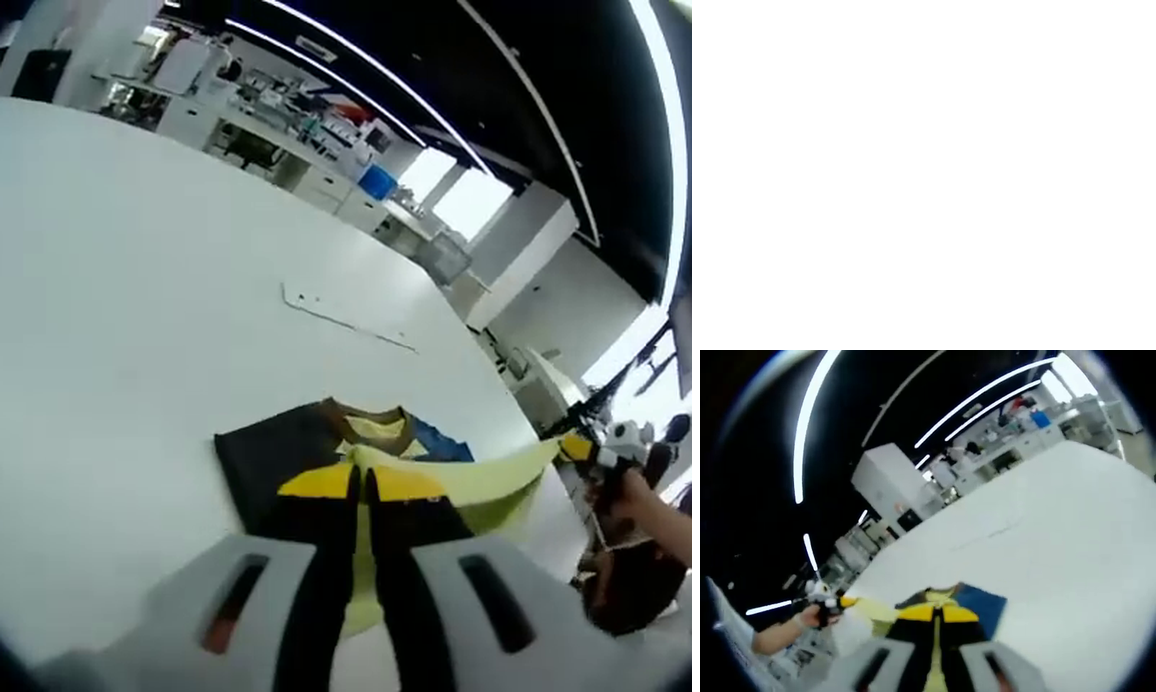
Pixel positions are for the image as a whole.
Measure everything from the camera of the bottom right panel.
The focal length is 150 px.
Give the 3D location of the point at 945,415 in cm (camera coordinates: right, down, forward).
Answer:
(34.7, -373.3, 361.8)

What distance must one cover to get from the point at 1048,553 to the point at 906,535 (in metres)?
1.33

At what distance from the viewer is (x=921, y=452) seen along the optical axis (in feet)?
17.43

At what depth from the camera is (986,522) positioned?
1.663ft

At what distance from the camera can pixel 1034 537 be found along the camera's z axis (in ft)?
0.91

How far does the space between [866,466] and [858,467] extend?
25.7 centimetres

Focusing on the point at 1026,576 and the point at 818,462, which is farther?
the point at 818,462

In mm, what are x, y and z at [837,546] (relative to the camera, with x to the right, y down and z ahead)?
(-3678, 484, 4787)

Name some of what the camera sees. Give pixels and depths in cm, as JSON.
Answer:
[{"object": "garment", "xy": [983, 607], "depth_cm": 23.4}, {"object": "worktop", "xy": [1056, 528], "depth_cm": 23.8}]

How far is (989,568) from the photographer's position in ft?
1.03

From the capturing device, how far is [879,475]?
274.2 centimetres

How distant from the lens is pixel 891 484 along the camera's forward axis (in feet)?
9.05

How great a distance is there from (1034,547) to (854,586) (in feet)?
5.32

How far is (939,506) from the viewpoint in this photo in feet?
10.71

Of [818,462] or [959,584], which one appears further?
[818,462]

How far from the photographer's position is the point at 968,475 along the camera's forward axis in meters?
2.21

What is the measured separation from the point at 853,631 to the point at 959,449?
4.52m

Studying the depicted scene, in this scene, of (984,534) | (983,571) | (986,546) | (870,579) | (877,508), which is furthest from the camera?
(877,508)
